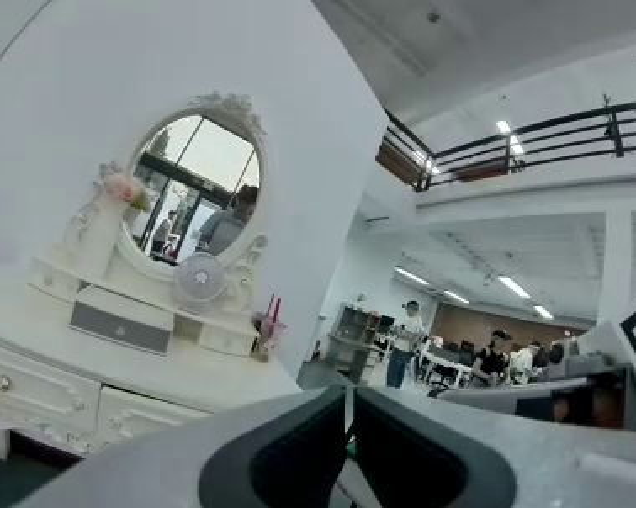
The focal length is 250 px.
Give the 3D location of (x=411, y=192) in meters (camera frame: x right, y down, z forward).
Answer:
(1.369, -0.927, 3.553)

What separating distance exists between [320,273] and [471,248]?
3902mm

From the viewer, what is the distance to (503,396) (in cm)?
11.9

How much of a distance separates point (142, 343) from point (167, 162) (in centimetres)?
63.0

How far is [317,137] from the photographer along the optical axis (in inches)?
41.72

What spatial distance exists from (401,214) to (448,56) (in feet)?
9.530

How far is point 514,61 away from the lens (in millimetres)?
2432

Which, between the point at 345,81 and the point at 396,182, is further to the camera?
the point at 396,182

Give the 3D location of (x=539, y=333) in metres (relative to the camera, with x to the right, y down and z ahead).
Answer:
(4.698, 1.700, 4.089)

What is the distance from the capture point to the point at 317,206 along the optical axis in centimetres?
107.8

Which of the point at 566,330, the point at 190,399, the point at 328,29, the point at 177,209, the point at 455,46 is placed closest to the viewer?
the point at 190,399

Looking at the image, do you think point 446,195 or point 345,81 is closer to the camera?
point 345,81

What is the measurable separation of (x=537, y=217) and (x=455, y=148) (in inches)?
76.68

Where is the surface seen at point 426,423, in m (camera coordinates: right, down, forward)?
(0.032, 0.052, 0.063)

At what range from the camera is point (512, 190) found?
7.345 ft

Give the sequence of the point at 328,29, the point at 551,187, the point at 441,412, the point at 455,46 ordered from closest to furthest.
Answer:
the point at 441,412 → the point at 328,29 → the point at 551,187 → the point at 455,46

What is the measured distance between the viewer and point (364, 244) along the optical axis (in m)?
4.546

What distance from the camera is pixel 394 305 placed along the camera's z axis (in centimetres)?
462.1

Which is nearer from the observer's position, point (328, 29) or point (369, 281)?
point (328, 29)

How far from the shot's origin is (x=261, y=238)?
94.5cm

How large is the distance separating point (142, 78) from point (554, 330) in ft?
22.347

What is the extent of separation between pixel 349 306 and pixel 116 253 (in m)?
4.017

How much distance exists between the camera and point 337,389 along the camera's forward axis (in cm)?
9.9
